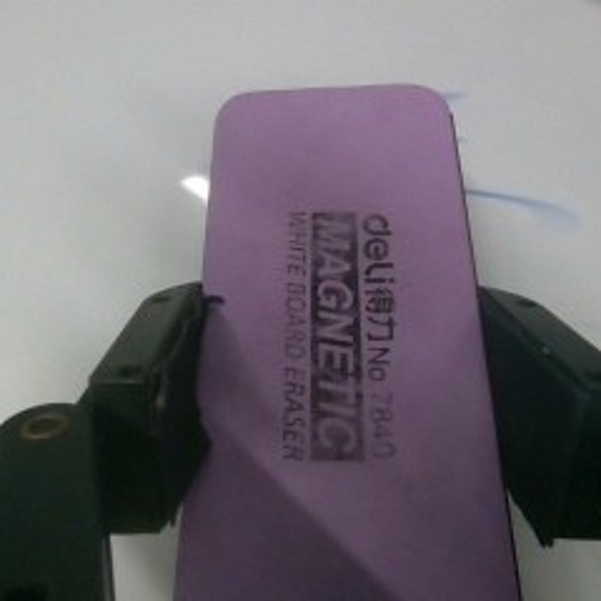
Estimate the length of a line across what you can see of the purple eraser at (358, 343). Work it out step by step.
Real size ≈ 4.3 cm
Edges: (204, 343), (479, 343)
Size in the image = 479 - 204 = 275 px
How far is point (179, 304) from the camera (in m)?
0.09
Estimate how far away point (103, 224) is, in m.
0.14
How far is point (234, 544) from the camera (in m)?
0.07
